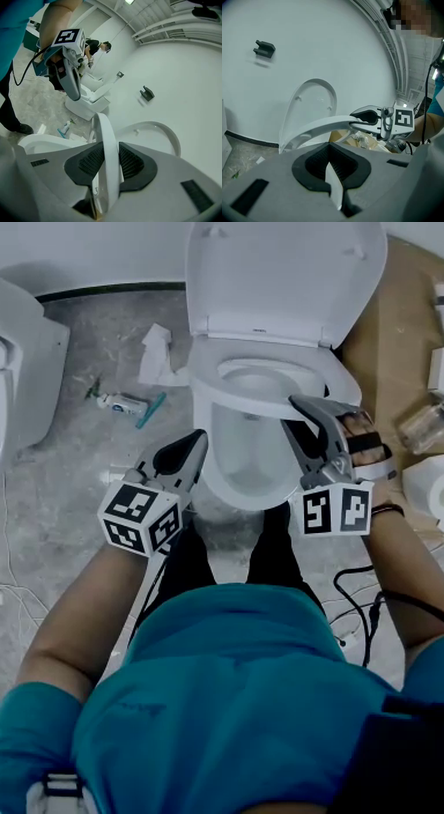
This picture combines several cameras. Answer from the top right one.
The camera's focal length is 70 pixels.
Q: distance between the surface at (x=274, y=124) and the surface at (x=276, y=86)? Reply in plain English.
The vector from the surface at (x=274, y=124) to the surface at (x=276, y=86) has a length of 40.8 centimetres.
Depth estimate for the surface at (x=332, y=121), please. Reply in plain English.
The surface at (x=332, y=121) has a depth from the camera of 19.3 centimetres.
Could you estimate how far the surface at (x=300, y=57) is from the camera? Reply in plain English.
From the viewpoint of this photo, the surface at (x=300, y=57) is 45.0 centimetres away.
Can you tell how far the surface at (x=299, y=91) is from the camera? Reply in plain English.
The surface at (x=299, y=91) has a depth from the camera of 36.1 centimetres.
Let me know the depth of the surface at (x=274, y=124). Reply in plain English.
The depth of the surface at (x=274, y=124) is 55.0 centimetres.
Tell me how far into the scene the surface at (x=379, y=116) sits, measured from the camera. Reply in plain English.
Looking through the camera, the surface at (x=379, y=116) is about 19.6 centimetres away.
